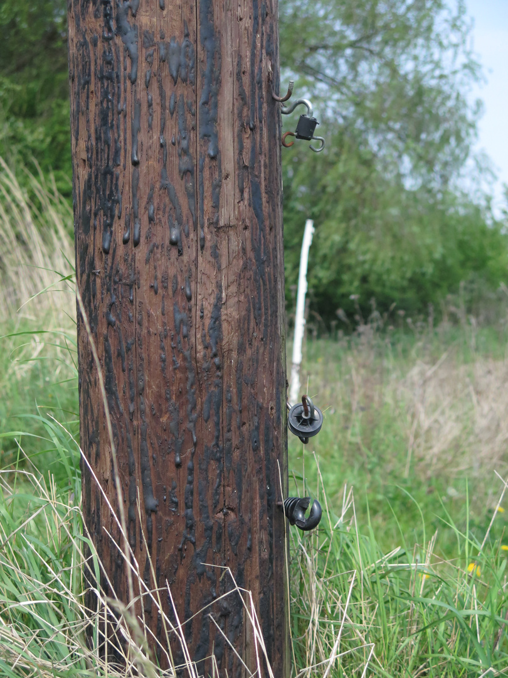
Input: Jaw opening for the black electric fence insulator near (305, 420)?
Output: About 4.5 centimetres
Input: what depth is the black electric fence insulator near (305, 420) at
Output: About 112.6 centimetres
